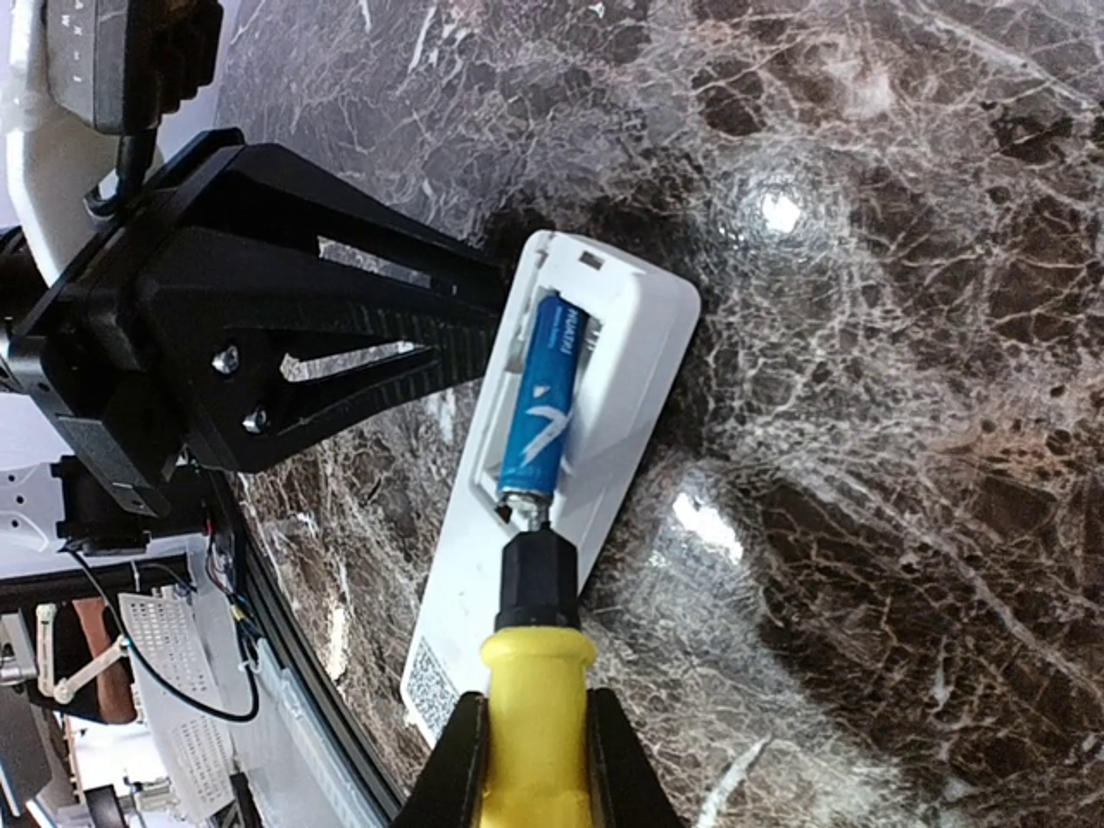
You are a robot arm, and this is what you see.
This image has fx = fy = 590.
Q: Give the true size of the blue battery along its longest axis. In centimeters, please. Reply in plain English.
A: Roughly 3.8 cm.
